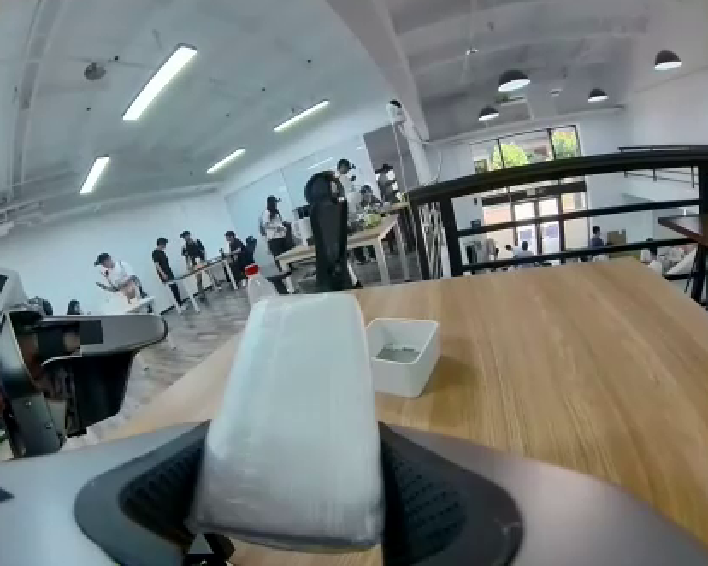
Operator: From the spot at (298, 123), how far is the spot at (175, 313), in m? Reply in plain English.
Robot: ~4.82 m
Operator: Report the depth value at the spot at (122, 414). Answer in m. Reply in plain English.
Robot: About 1.51 m.
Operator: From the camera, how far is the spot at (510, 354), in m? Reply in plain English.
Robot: It's roughly 0.41 m from the lens.
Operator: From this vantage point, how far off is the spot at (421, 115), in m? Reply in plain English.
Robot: 4.28 m or so.
